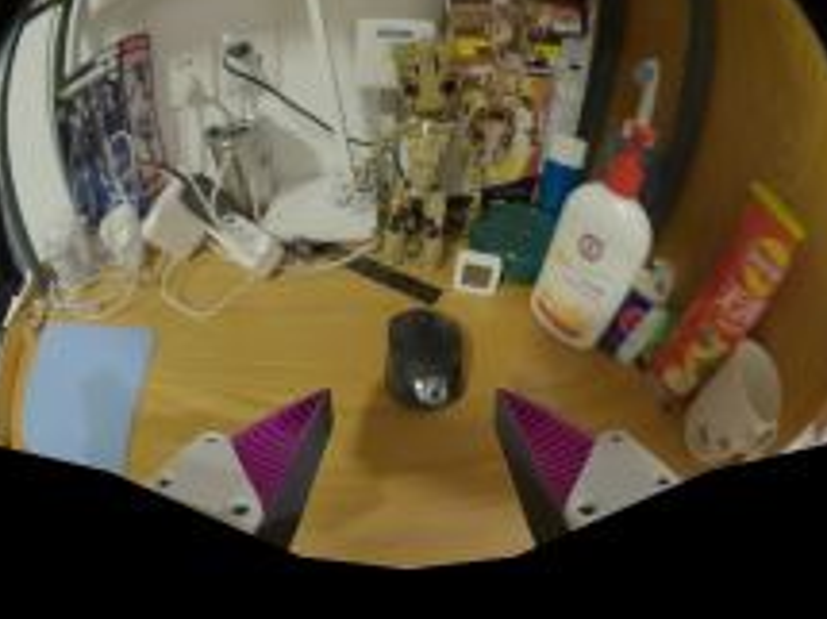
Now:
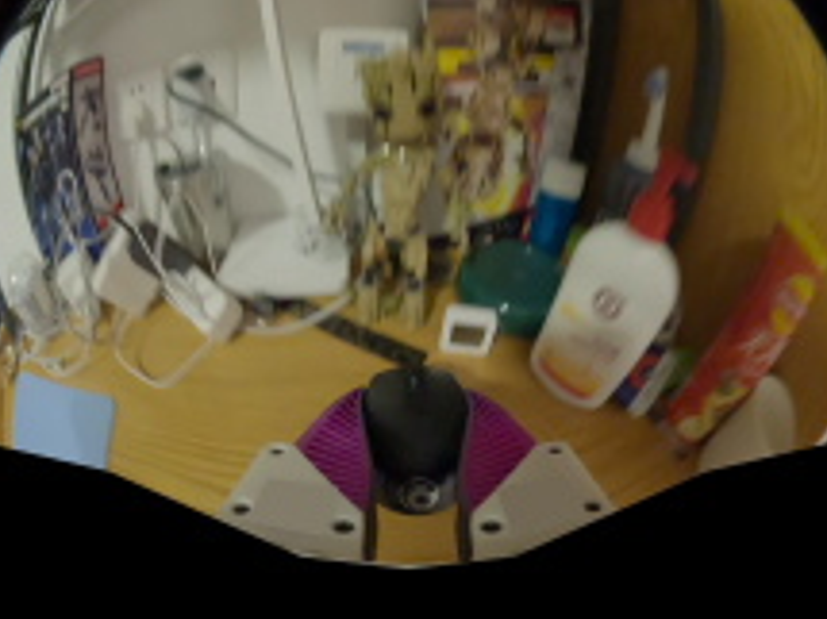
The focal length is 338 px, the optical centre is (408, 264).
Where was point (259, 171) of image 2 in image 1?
[299, 136]
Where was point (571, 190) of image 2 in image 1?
[574, 161]
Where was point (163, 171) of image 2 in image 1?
[213, 133]
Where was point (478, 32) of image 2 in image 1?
[494, 23]
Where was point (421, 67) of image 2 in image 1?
[443, 50]
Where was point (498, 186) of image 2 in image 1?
[510, 156]
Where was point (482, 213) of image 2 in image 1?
[496, 178]
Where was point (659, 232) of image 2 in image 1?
[632, 190]
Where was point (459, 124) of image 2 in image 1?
[476, 101]
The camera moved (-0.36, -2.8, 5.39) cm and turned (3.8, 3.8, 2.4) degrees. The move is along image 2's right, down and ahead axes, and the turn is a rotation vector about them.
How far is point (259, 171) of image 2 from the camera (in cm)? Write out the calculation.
In image 1: (299, 136)
Lens distortion: too large to triangulate
Depth ≈ 37.7 cm
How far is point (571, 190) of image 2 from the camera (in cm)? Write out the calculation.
In image 1: (574, 161)
Lens distortion: too large to triangulate
Depth ≈ 32.1 cm
